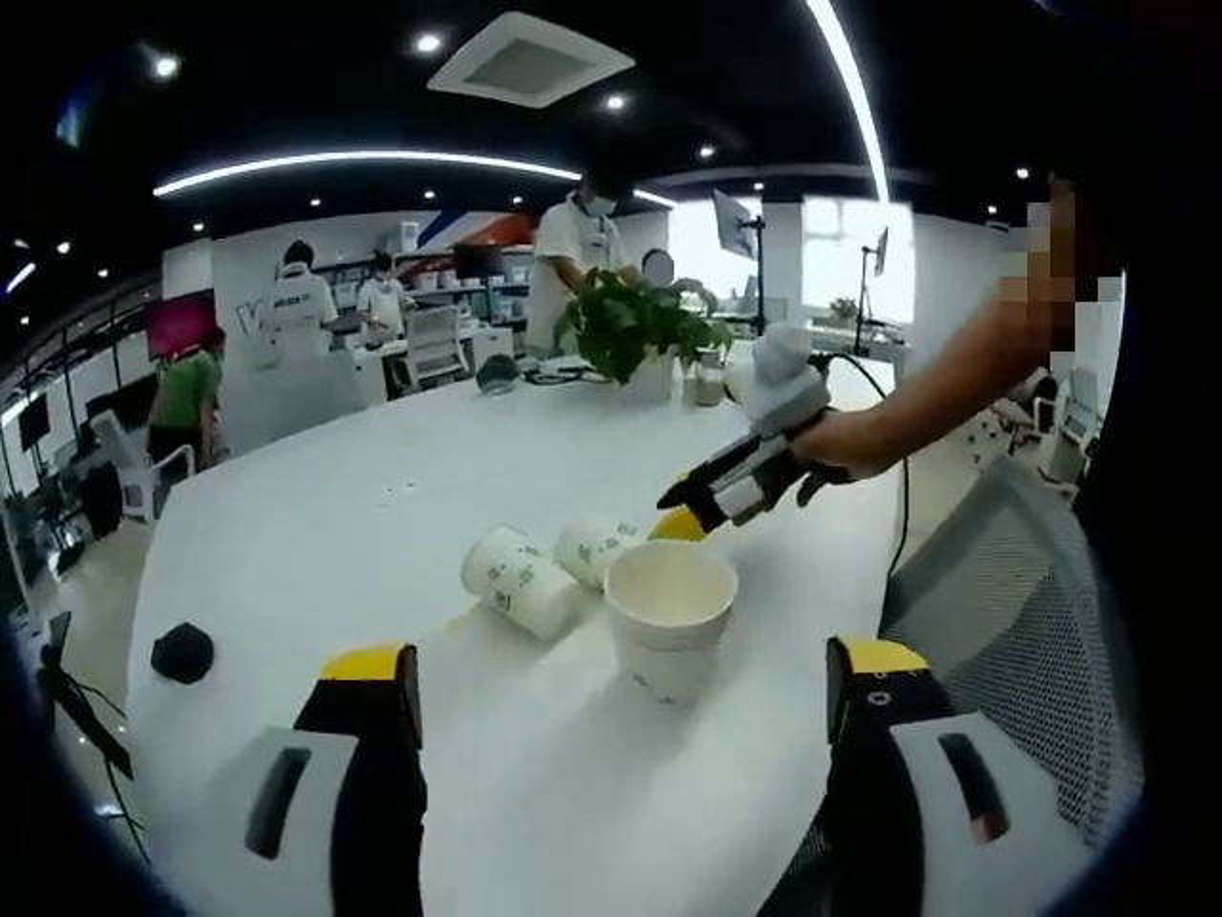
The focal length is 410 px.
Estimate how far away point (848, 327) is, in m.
3.435
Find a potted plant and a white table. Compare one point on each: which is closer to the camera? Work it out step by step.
Potted plant: pixel (631, 325), depth ~ 78.0 cm
White table: pixel (325, 535), depth ~ 41.6 cm
Compare the depths: 41.6 < 78.0
Answer: white table
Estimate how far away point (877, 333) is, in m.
2.871
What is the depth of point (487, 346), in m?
3.099
